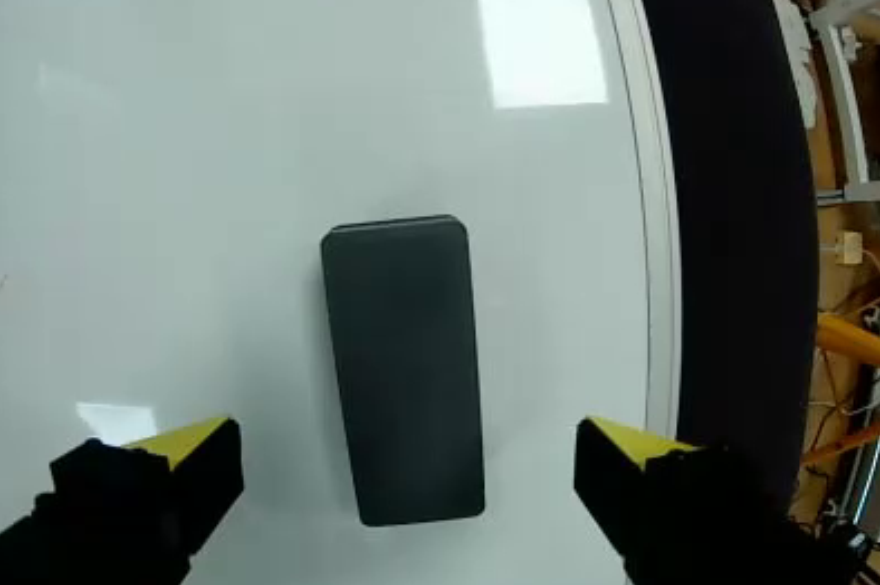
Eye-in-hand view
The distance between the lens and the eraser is 6 inches.
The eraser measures 2 inches across.
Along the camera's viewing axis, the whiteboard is 7 inches out.
